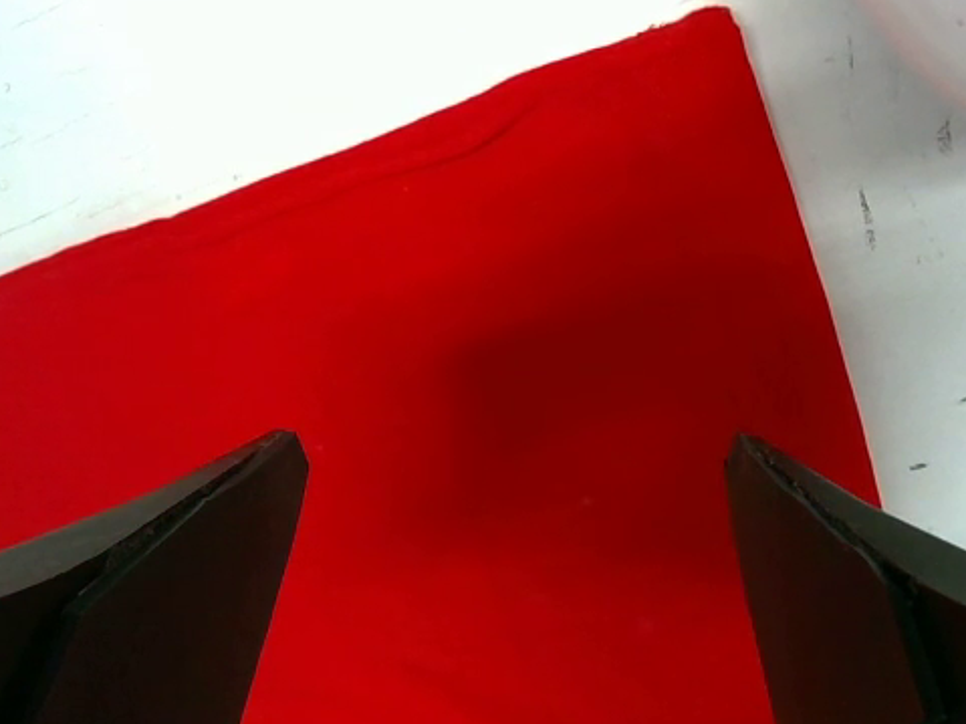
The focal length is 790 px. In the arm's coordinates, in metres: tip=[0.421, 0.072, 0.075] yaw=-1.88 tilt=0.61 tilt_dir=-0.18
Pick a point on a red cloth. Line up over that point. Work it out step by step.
Red cloth: pixel (517, 313)
Where the gripper would land: (546, 363)
Gap right in the image ≈ -0.007 m
Gap up in the image ≈ 0.013 m
Image right, in the arm's axes = (cos(yaw), sin(yaw)) = (cos(-1.88), sin(-1.88)) = (-0.304, -0.953)
Image up, in the arm's axes = (-sin(yaw), cos(yaw)) = (0.953, -0.304)
Move = gap right × image right + gap up × image up = -0.007 × (-0.304, -0.953) + 0.013 × (0.953, -0.304) = (0.015, 0.003) m
New position = tip + move = (0.421, 0.072) + (0.015, 0.003) = (0.436, 0.075) m
Distance to move = √(0.015² + 0.003²) = 0.015 m
Already lined up (within 0.02 m)? 0.015 < 0.02, so yes
